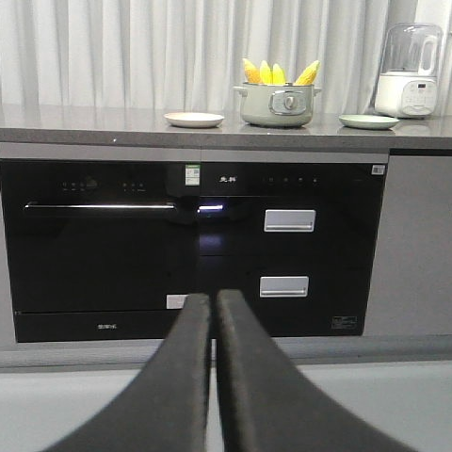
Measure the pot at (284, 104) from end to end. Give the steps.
Actual size: about 22.6 cm
Edges: (241, 103), (312, 106)
Apparent size = sqrt((312 - 241)^2 + (106 - 103)^2) = 71 px
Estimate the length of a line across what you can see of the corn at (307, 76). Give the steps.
Actual size: about 9.5 cm
Edges: (301, 85), (319, 62)
Apparent size = sqrt((319 - 301)^2 + (85 - 62)^2) = 29 px
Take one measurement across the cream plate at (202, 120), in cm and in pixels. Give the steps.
Actual size: about 17.5 cm
Edges: (167, 120), (222, 120)
Apparent size = 222 - 167 = 55 px
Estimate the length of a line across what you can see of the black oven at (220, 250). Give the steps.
Actual size: about 115.4 cm
Edges: (8, 250), (373, 250)
Apparent size = 373 - 8 = 365 px
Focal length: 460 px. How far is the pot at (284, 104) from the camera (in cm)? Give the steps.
Depth = focal length * actual size / apparent size = 460 * 22.6 / 71 = 146.4 cm
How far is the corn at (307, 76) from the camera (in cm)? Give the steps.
Depth = focal length * actual size / apparent size = 460 * 9.5 / 29 = 150.7 cm
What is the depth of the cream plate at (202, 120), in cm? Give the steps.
Depth = focal length * actual size / apparent size = 460 * 17.5 / 55 = 146.4 cm
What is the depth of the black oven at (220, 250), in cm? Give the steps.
Depth = focal length * actual size / apparent size = 460 * 115.4 / 365 = 145.4 cm
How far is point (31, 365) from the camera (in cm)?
154.8
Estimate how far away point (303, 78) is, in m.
1.51
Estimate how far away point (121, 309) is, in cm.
151.5
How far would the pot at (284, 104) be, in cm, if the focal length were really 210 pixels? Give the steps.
Depth = focal length * actual size / apparent size = 210 * 22.6 / 71 = 66.8 cm
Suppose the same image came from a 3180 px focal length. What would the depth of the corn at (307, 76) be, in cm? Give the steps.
Depth = focal length * actual size / apparent size = 3180 * 9.5 / 29 = 1041.7 cm
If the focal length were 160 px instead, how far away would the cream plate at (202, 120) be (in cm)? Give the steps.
Depth = focal length * actual size / apparent size = 160 * 17.5 / 55 = 50.9 cm
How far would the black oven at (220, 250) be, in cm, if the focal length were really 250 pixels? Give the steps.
Depth = focal length * actual size / apparent size = 250 * 115.4 / 365 = 79.0 cm
